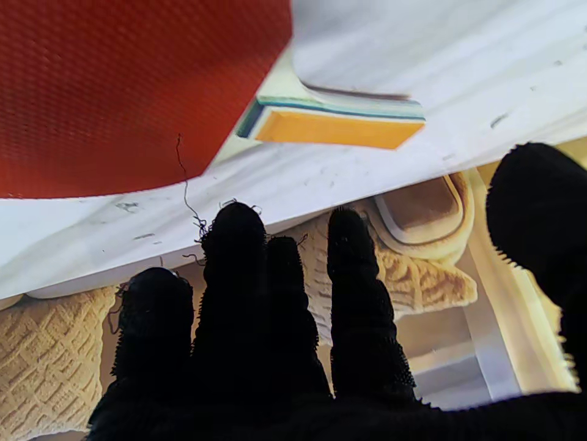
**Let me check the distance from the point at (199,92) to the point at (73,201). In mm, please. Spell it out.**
One hundred eleven millimetres

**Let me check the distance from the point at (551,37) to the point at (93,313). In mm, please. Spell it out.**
Five hundred thirty-seven millimetres

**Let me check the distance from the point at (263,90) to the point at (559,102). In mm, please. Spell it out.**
Two hundred fifty-eight millimetres

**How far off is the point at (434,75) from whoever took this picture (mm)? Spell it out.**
One hundred seventy-two millimetres

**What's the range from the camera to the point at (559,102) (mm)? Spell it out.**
Two hundred sixty-four millimetres

